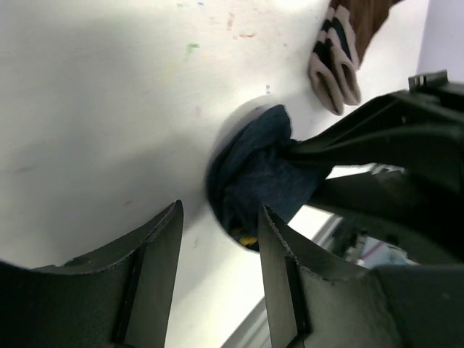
The brown sock near (324, 85) lands on which side, left or right, if the image is flipped side-to-side?
left
If the gripper drifted off the dark navy fabric sock near (249, 177) and ended up over the brown sock near (324, 85), which way did it drift, left or right?
right
